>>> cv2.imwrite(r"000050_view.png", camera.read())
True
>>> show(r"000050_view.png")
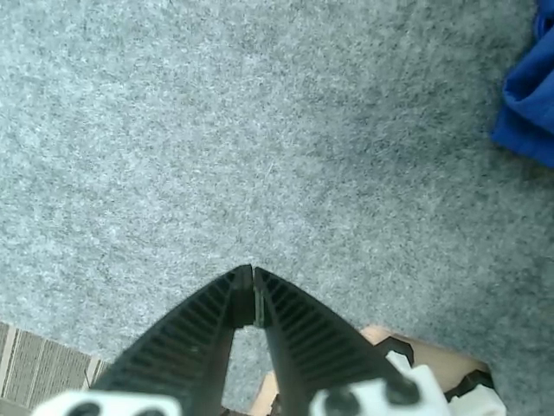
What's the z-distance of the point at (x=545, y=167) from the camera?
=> 19.1 cm.
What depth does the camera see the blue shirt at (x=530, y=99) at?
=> 15.8 cm.
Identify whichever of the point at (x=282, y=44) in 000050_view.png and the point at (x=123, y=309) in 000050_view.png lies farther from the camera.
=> The point at (x=123, y=309) in 000050_view.png.
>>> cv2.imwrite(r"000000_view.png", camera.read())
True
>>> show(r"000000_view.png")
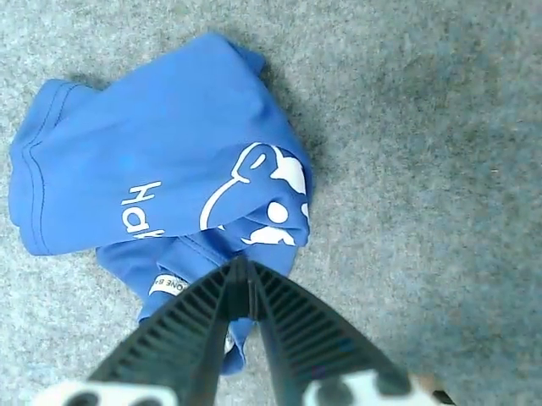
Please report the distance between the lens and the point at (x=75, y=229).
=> 21.6 cm.
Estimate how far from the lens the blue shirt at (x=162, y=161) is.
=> 21.3 cm.
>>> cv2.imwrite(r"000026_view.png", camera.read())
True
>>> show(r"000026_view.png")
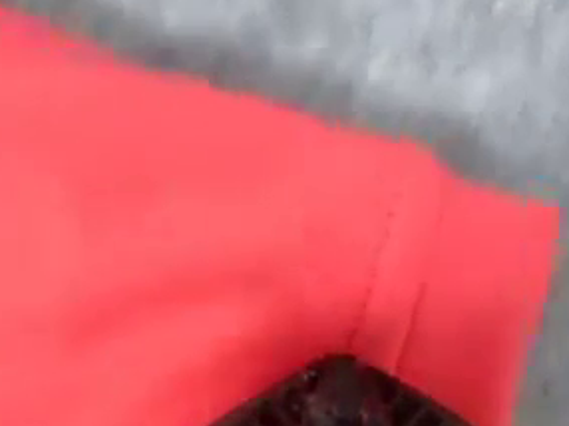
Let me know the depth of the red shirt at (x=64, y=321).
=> 12.4 cm.
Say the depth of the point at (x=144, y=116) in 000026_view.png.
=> 12.3 cm.
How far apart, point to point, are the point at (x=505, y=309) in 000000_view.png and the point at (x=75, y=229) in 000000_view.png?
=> 26.2 cm.
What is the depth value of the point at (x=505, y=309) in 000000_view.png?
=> 24.0 cm.
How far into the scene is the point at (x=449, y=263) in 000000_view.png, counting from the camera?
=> 24.0 cm.
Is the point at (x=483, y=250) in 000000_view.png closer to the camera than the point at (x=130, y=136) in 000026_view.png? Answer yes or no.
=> No.
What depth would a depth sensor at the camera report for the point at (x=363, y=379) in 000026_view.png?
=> 12.2 cm.
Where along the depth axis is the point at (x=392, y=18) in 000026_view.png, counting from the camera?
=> 13.0 cm.
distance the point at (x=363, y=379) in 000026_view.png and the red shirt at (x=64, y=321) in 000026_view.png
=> 4.0 cm.
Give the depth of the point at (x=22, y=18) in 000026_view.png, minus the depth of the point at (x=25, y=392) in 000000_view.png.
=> -16.6 cm.
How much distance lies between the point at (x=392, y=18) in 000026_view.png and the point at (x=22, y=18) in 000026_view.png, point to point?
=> 5.0 cm.
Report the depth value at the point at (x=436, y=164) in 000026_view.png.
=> 12.5 cm.
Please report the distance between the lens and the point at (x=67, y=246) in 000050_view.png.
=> 22.0 cm.
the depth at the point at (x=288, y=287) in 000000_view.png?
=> 11.3 cm.
